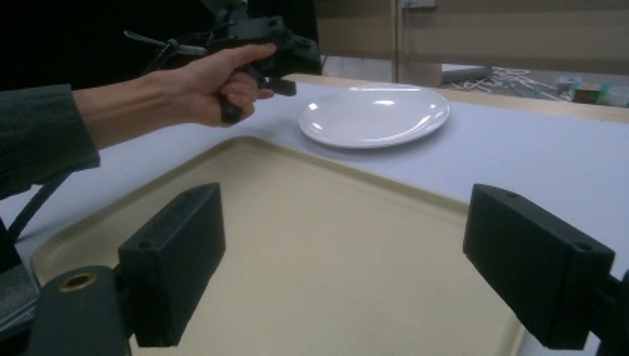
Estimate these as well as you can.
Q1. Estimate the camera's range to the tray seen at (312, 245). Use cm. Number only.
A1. 27.7

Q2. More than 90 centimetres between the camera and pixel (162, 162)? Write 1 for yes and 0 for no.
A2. 0

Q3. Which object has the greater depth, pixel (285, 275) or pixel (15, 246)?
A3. pixel (15, 246)

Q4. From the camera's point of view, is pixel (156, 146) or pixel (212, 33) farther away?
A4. pixel (156, 146)

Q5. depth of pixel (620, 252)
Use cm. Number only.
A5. 22.6

